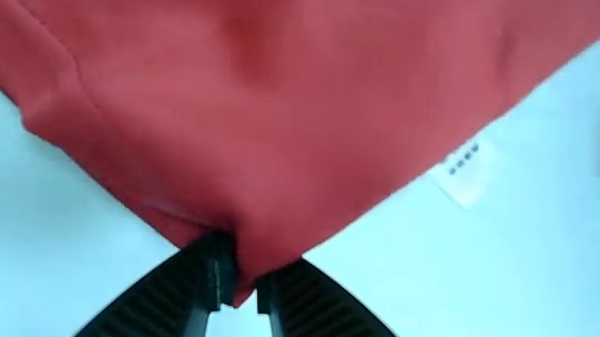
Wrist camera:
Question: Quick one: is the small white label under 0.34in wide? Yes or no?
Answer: no

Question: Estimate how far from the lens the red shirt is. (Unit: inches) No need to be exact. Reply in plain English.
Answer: That's 5in.

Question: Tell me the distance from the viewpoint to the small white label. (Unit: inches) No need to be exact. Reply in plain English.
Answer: About 6in from the camera.

